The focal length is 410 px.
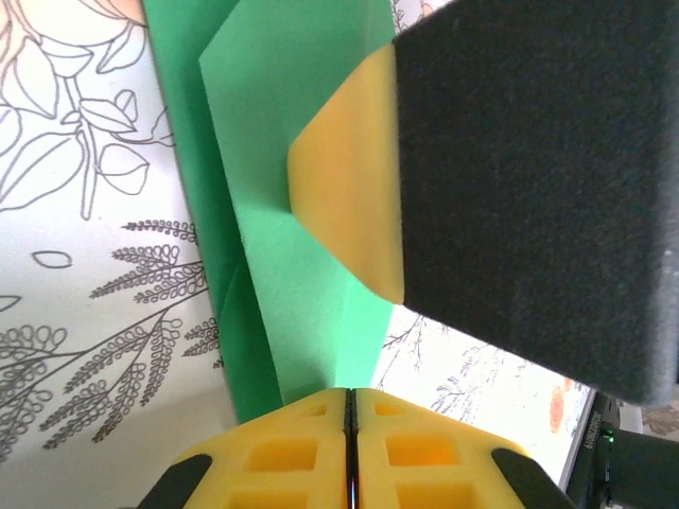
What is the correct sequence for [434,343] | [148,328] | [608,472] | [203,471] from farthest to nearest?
[608,472] > [434,343] > [148,328] > [203,471]

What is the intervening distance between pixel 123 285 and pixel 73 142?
2.7cm

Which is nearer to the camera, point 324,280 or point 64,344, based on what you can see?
point 64,344

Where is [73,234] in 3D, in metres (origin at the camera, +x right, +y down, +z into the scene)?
(-0.047, -0.004, 0.072)

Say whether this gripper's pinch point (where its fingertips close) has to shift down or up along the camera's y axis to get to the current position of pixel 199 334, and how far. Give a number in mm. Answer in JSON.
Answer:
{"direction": "up", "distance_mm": 17}

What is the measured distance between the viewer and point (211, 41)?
0.08m

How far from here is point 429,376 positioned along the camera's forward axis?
16.2cm

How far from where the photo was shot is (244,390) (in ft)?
0.32

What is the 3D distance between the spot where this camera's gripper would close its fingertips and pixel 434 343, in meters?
0.08

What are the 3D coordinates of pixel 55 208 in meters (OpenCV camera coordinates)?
(-0.049, -0.008, 0.070)

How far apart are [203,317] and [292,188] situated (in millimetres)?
34

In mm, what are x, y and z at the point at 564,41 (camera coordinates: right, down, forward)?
(23, -22, 43)

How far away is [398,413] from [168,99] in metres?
0.08

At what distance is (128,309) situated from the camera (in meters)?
0.08

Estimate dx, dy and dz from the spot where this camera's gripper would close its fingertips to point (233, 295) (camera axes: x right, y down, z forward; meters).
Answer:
(-0.027, -0.025, 0.000)

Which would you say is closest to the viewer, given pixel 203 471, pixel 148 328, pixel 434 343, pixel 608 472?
pixel 203 471

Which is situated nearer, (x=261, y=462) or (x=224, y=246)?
(x=261, y=462)

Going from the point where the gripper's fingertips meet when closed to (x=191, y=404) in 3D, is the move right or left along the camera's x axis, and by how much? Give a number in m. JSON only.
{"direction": "left", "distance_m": 0.034}

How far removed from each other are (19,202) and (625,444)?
0.44 m

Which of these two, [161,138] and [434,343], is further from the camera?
[434,343]

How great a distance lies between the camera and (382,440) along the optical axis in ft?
0.22

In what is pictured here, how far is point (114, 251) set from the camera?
7.7cm

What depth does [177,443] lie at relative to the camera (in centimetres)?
8.5

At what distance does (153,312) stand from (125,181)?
26mm

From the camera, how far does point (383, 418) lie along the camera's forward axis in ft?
0.24

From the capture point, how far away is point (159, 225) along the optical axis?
8.3 centimetres
